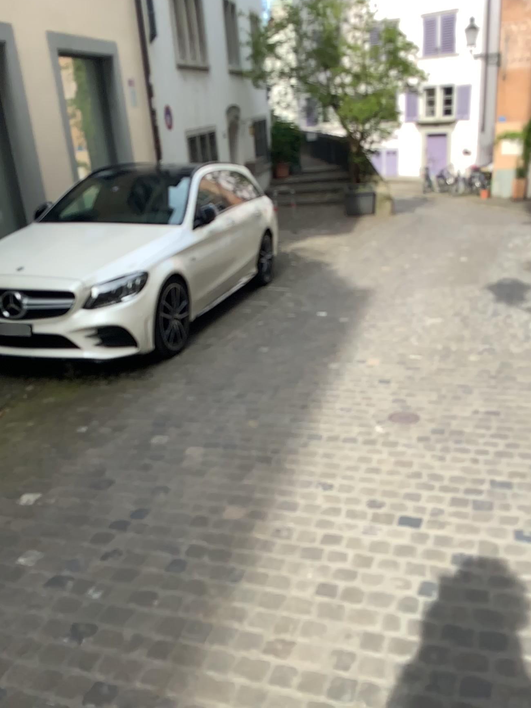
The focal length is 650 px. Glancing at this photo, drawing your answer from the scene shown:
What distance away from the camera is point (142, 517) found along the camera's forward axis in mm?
2881

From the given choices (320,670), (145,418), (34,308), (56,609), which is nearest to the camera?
(320,670)

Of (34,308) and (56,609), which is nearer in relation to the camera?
(56,609)

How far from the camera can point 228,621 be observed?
2205 millimetres

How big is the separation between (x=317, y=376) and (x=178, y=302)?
126 centimetres

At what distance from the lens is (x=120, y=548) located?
2658mm

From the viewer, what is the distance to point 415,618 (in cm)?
216

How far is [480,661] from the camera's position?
6.42ft

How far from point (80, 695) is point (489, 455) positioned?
84.4 inches

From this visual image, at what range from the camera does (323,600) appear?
2.27m

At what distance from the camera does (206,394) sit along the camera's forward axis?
4.30 metres

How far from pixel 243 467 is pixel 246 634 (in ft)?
3.86

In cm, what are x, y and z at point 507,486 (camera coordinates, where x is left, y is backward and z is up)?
(-109, -292, -59)

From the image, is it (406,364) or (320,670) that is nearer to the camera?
(320,670)

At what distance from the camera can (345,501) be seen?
114 inches

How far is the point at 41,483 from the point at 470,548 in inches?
80.8

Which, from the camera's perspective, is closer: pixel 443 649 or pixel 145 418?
pixel 443 649

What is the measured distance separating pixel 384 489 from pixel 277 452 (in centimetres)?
66

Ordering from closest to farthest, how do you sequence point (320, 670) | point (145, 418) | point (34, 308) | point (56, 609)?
point (320, 670)
point (56, 609)
point (145, 418)
point (34, 308)

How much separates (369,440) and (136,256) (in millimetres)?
2431

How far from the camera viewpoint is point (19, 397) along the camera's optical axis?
14.8 feet

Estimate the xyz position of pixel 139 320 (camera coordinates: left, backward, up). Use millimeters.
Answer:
(909, -4666, 239)

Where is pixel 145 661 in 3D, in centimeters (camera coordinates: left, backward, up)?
(38, -206, -97)
